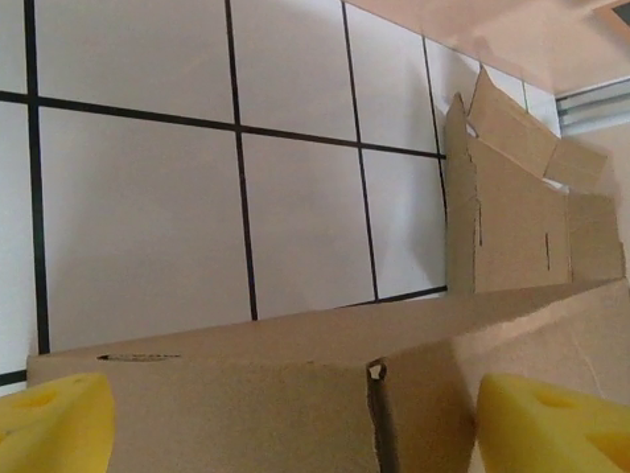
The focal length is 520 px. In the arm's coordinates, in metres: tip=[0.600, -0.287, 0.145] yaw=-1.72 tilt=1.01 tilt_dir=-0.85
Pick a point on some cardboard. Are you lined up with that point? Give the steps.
Cardboard: at (334, 414)
Spot straight below the gripper: (292, 396)
Offset right in the image ≈ -0.004 m
Offset up in the image ≈ -0.002 m
Image right, in the arm's axes = (cos(yaw), sin(yaw)) = (cos(-1.72), sin(-1.72)) = (-0.149, -0.989)
Image up, in the arm's axes = (-sin(yaw), cos(yaw)) = (0.989, -0.149)
Move = offset right · image right + offset up · image up = -0.004 · (-0.149, -0.989) + (-0.002) · (0.989, -0.149) = (-0.001, 0.004) m
New position = tip + move = (0.600, -0.287) + (-0.001, 0.004) = (0.599, -0.283) m
Length of the move = √((-0.001)² + 0.004²) = 0.004 m
Lined up (within 0.02 m)? 0.004 < 0.02, so yes
